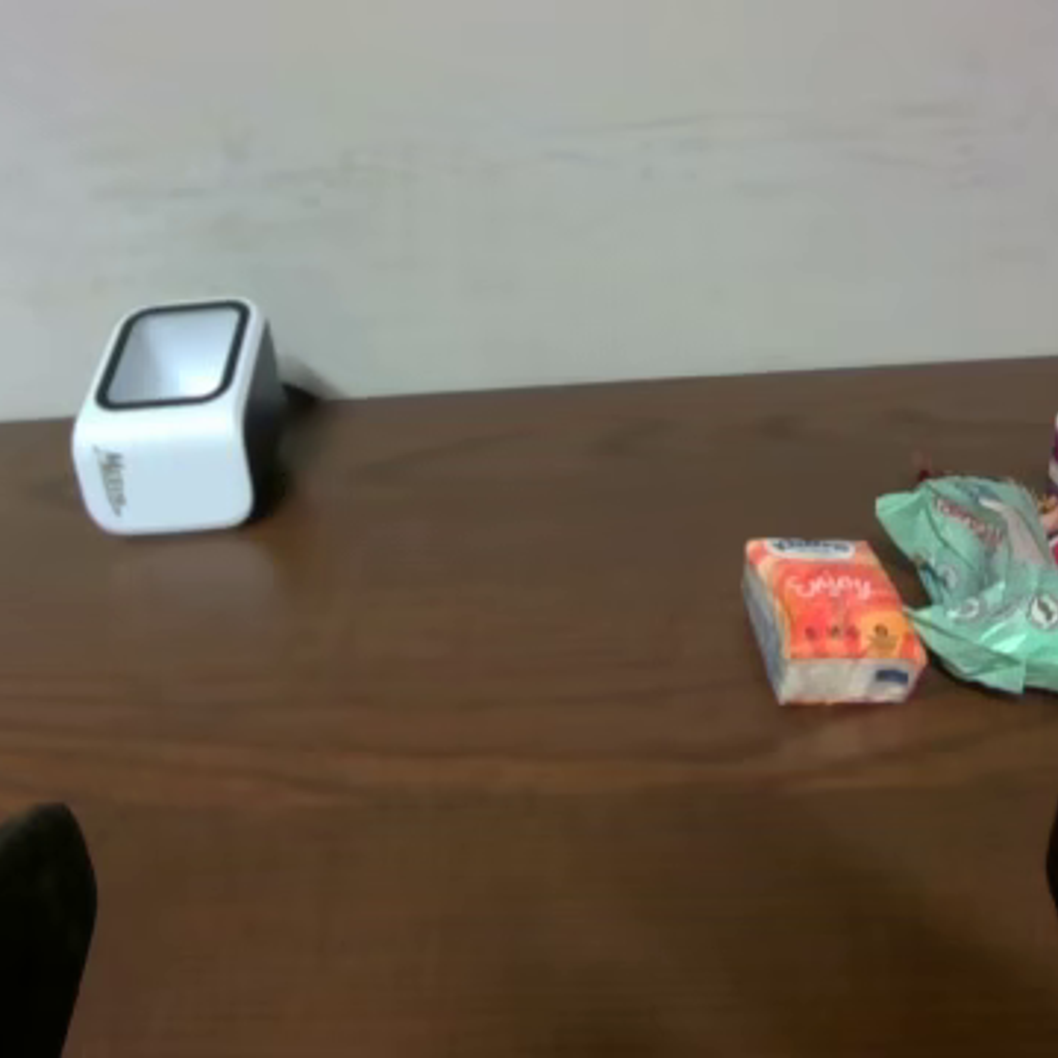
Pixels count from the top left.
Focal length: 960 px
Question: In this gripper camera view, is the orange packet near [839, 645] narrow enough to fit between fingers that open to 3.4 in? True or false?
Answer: true

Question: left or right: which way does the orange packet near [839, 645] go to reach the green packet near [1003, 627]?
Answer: right

